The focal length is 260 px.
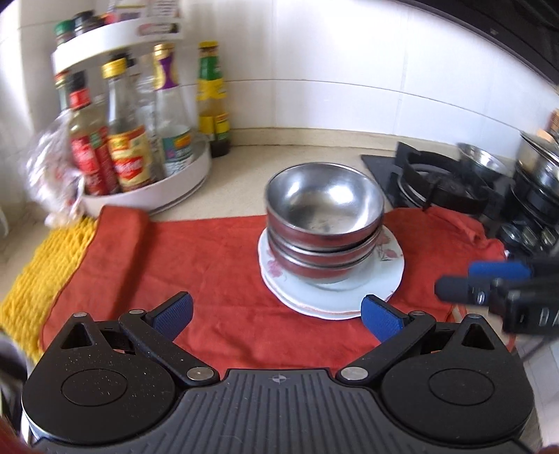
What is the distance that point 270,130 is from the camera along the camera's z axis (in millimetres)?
621

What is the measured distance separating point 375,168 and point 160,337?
0.577 meters

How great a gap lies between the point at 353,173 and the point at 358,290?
129 millimetres

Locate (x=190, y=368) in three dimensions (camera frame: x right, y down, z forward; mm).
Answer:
(-24, 37, 63)

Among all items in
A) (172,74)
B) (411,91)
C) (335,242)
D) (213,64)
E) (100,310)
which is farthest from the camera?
(411,91)

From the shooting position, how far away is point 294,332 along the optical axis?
0.261 m

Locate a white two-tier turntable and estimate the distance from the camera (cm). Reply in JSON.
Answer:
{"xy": [181, 174], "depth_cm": 41.6}

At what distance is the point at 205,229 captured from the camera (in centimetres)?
39.0

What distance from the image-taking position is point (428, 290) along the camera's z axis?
29.7cm

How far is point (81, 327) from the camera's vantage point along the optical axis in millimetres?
75

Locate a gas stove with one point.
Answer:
[451, 185]

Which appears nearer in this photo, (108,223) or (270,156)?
(108,223)

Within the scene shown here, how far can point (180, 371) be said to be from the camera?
0.199 ft

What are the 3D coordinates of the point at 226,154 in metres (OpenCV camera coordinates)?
(-0.124, -0.194, 0.599)

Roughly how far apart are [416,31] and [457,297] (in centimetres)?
68.0

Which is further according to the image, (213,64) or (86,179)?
(213,64)

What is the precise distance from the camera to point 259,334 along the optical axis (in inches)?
10.27

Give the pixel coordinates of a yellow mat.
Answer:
(38,279)

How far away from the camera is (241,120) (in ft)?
2.004

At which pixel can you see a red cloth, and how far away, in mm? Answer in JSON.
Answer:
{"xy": [195, 265], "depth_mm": 334}

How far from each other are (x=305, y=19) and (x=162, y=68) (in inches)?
14.34
